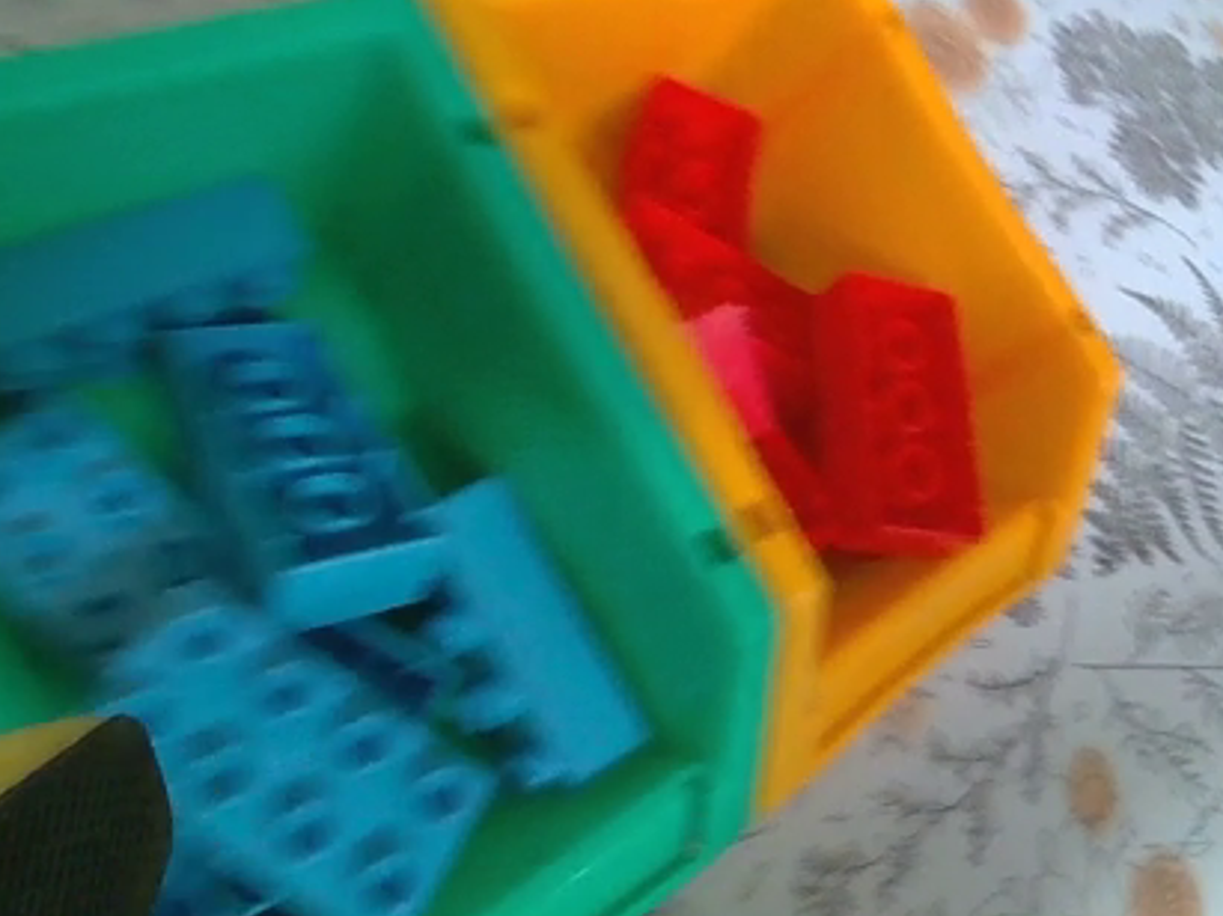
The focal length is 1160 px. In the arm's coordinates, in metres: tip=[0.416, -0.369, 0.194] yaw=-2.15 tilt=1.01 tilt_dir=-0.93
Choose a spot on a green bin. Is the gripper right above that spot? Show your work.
Green bin: at (486, 313)
Spot straight below the gripper: (368, 851)
Offset right in the image ~ 0.009 m
Offset up in the image ~ 0.096 m
Image right, in the arm's axes = (cos(yaw), sin(yaw)) = (cos(-2.15), sin(-2.15)) = (-0.547, -0.837)
Image up, in the arm's axes = (-sin(yaw), cos(yaw)) = (0.837, -0.547)
Move = offset right * image right + offset up * image up = 0.009 * (-0.547, -0.837) + 0.096 * (0.837, -0.547) = (0.075, -0.060) m
Goal = tip + move = (0.416, -0.369) + (0.075, -0.060) = (0.491, -0.429) m
Length of the move = sqrt(0.075**2 + (-0.060)**2) = 0.096 m
Lined up (within 0.02 m)? 0.096 >= 0.02, so no
